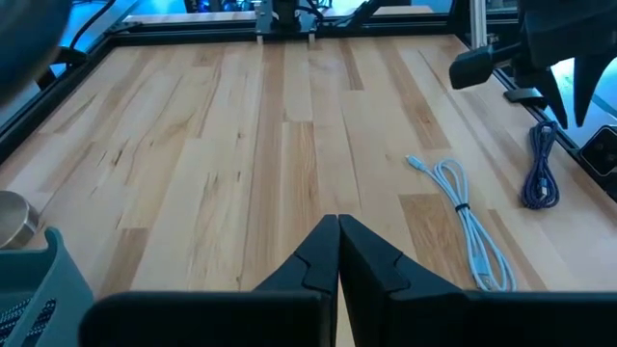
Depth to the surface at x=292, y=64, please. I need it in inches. 22.5
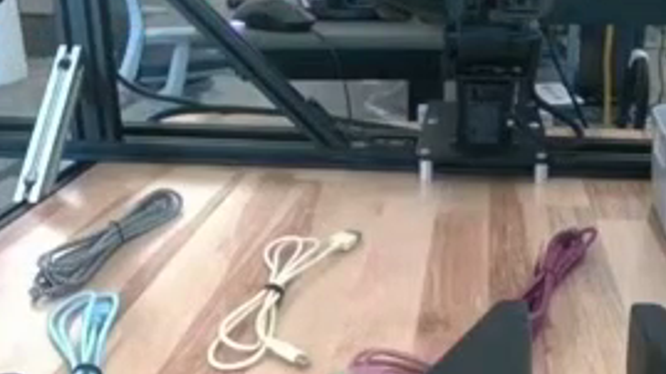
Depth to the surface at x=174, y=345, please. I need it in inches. 19.0
